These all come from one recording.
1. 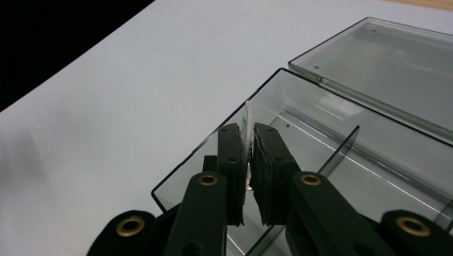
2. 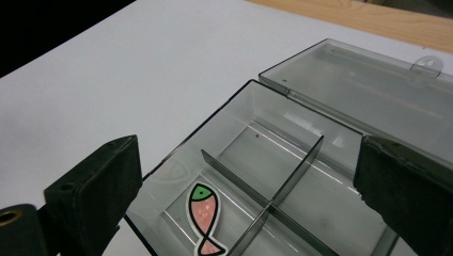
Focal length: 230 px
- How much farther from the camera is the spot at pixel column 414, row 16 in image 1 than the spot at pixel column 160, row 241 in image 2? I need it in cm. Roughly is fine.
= 6
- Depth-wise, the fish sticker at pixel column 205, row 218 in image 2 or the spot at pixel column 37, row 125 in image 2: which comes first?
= fish sticker at pixel column 205, row 218 in image 2
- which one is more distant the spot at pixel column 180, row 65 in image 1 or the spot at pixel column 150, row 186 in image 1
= spot at pixel column 180, row 65 in image 1
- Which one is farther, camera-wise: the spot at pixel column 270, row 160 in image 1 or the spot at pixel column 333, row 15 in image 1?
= spot at pixel column 333, row 15 in image 1
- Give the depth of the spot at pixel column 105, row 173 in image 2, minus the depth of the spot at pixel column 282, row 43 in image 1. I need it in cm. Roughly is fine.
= -18
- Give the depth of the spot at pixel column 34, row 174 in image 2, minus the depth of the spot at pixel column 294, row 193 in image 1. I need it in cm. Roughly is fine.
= 14
